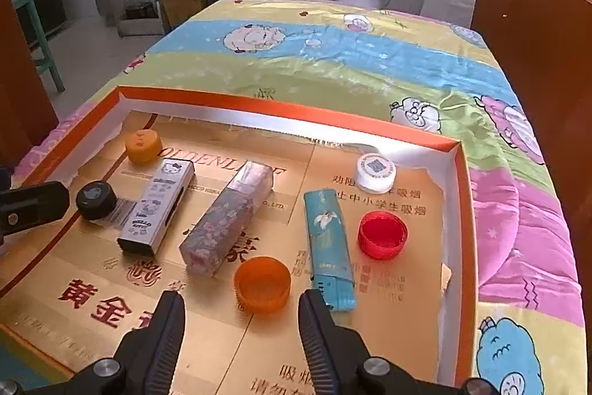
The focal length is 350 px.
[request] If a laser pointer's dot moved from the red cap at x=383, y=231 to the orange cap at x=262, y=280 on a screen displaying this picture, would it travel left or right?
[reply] left
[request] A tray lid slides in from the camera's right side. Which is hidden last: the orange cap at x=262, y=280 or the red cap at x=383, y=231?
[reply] the orange cap
